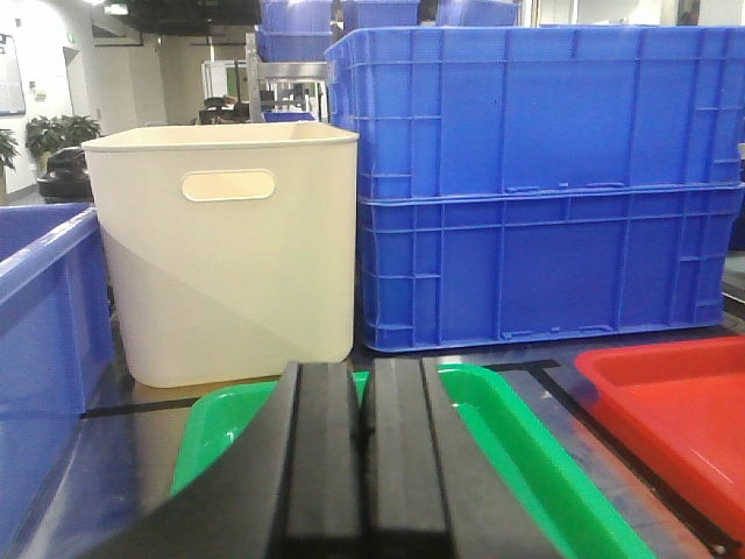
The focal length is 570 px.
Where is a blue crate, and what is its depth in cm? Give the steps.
Pixel: (459, 111)
Endpoints: (534, 29), (541, 190)
Size in pixels = √((541 - 534)² + (190 - 29)²) = 161 px
Actual size ≈ 15.2 cm
Depth = focal length × actual size / size in pixels = 570 × 15.2 / 161 = 53.8 cm
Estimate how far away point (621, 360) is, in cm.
52.6
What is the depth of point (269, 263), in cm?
52.1
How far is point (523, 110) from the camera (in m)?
0.559
